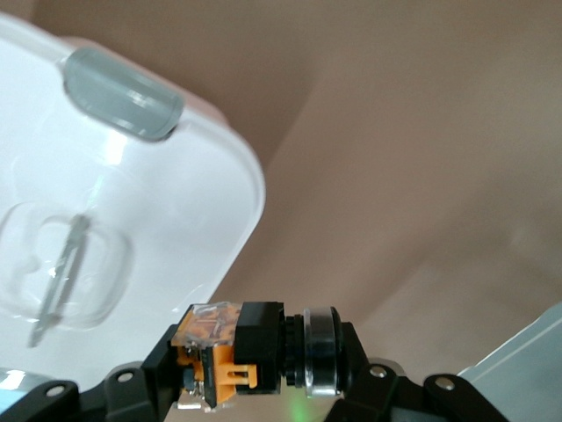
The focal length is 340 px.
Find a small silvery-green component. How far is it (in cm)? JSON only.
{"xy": [108, 90], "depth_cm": 19.7}
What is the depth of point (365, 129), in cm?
40.2
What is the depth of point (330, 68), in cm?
35.9
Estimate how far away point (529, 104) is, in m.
0.412
